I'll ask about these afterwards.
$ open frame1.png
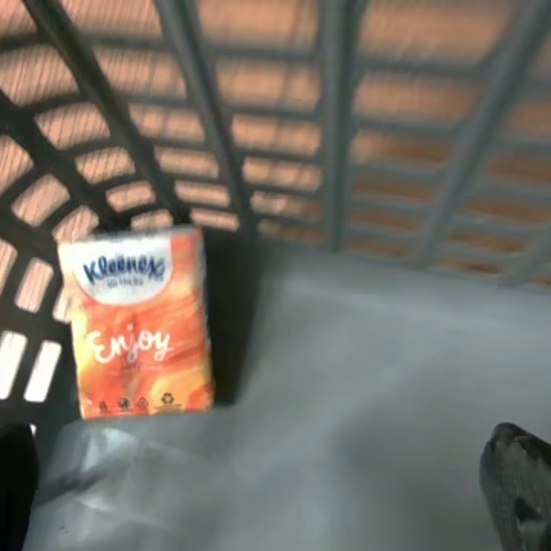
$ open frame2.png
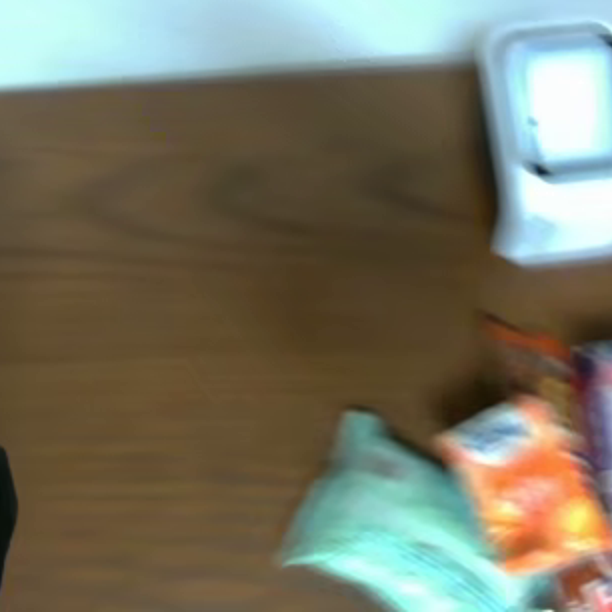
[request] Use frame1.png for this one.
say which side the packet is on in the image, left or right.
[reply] Left.
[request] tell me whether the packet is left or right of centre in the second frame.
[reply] Right.
